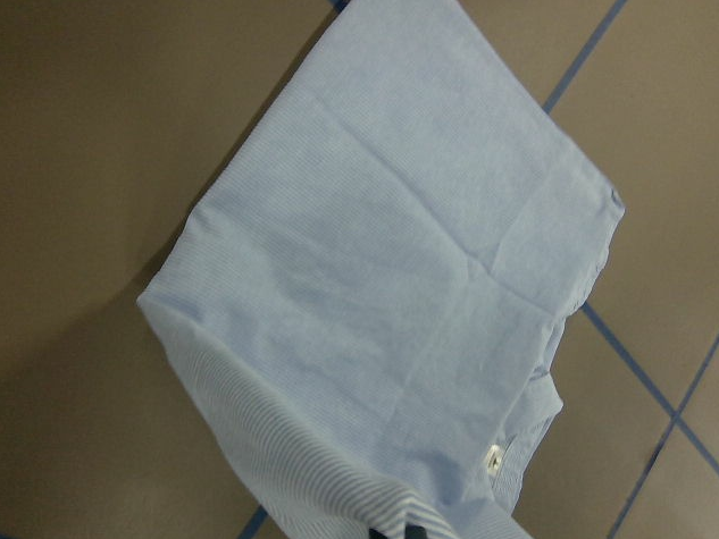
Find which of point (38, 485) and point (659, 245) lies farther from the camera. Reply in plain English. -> Point (659, 245) is more distant.
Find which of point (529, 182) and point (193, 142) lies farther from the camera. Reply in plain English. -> Point (529, 182) is more distant.
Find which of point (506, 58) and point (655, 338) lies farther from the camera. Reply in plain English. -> Point (655, 338) is more distant.
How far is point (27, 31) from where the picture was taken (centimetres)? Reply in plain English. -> It's 29.2 centimeters away.
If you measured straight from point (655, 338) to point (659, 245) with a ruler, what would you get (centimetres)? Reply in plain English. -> It comes to 10.5 centimeters.
